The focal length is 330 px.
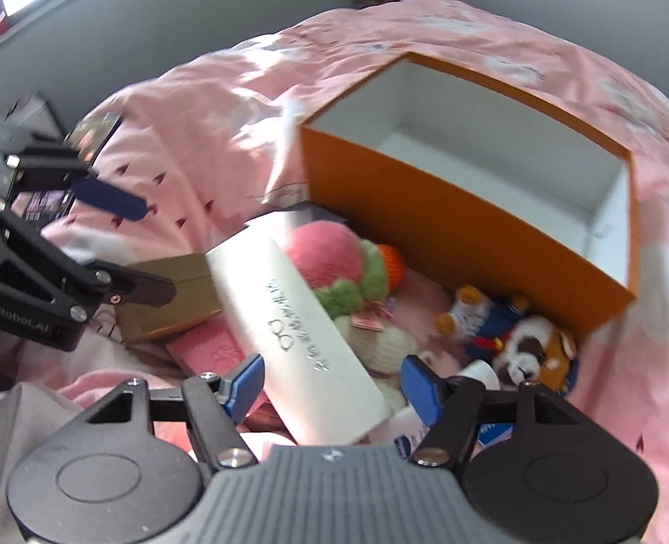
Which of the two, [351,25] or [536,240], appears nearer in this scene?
[536,240]

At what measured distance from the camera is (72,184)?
0.492ft

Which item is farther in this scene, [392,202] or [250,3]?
[250,3]

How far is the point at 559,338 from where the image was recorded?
221 millimetres

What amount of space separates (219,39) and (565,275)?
1.816 metres

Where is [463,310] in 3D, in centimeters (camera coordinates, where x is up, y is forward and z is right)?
(-3.0, 25.0, 10.2)

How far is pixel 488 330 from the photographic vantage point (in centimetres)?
24.5

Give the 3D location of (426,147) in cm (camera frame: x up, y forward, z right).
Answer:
(16.4, 40.6, 12.0)

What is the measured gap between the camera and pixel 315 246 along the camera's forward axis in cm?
23.1

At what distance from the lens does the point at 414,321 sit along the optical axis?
11.01 inches

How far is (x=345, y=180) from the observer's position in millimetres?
273

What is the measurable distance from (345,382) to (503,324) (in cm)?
15.0

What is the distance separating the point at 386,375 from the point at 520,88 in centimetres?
34.4

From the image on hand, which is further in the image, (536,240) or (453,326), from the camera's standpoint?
(453,326)

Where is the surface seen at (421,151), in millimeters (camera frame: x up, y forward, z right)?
(156, 402, 111)

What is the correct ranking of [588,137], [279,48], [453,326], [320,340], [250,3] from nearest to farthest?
[320,340], [453,326], [588,137], [279,48], [250,3]

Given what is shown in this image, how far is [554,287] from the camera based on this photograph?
8.82 inches

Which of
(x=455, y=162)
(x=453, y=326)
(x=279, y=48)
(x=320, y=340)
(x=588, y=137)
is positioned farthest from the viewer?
(x=279, y=48)

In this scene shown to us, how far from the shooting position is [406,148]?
15.85 inches

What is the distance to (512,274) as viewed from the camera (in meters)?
0.243

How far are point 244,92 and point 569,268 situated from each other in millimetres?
459

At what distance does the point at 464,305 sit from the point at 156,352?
23.3 centimetres

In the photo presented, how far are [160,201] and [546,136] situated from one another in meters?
0.427
